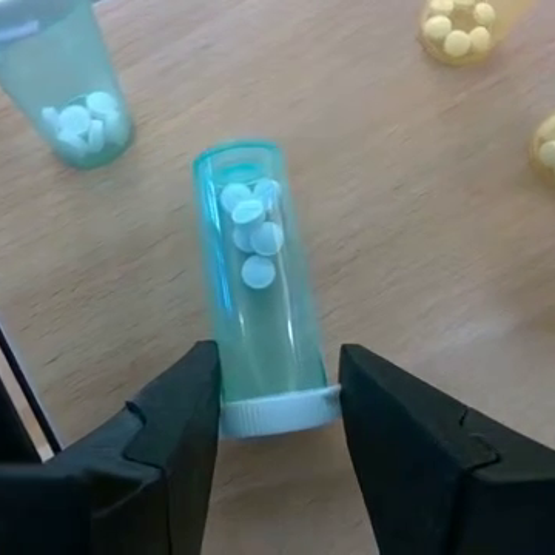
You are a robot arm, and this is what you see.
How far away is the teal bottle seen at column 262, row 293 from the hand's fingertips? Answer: Estimated at 1.7 cm.
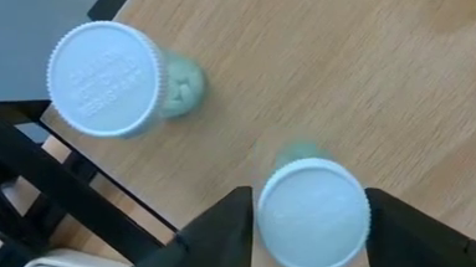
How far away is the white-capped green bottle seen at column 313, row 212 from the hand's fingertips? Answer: Estimated at 1.9 cm.
